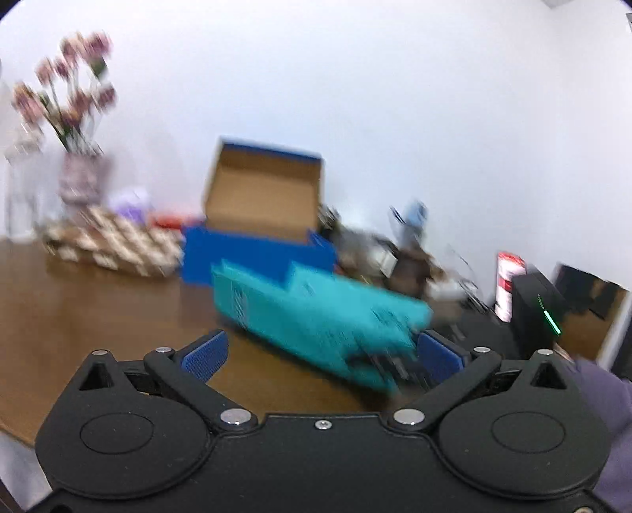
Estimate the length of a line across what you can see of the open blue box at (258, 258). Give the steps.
Real size: about 28.2 cm
Opposite edges: (184, 254), (334, 264)
Size in pixels = sqrt((334 - 184)^2 + (264 - 254)^2) = 150 px
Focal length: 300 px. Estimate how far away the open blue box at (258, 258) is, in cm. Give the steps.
Distance from the camera = focal length * real size / size in pixels = 300 * 28.2 / 150 = 56.4 cm
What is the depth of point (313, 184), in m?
0.854
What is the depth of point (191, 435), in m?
0.051
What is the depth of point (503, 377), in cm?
7.3
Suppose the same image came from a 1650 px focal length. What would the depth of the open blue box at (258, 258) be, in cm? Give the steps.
Distance from the camera = focal length * real size / size in pixels = 1650 * 28.2 / 150 = 310.2 cm
